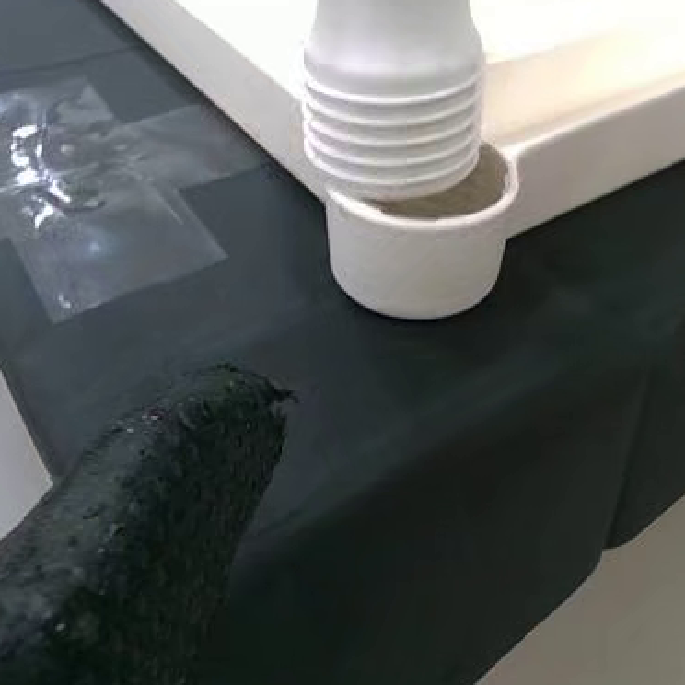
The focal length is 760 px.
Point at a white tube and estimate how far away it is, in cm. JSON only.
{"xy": [393, 48], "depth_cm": 17.8}
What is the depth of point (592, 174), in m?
0.263
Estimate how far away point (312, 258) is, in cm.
24.6
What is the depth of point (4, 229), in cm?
25.1
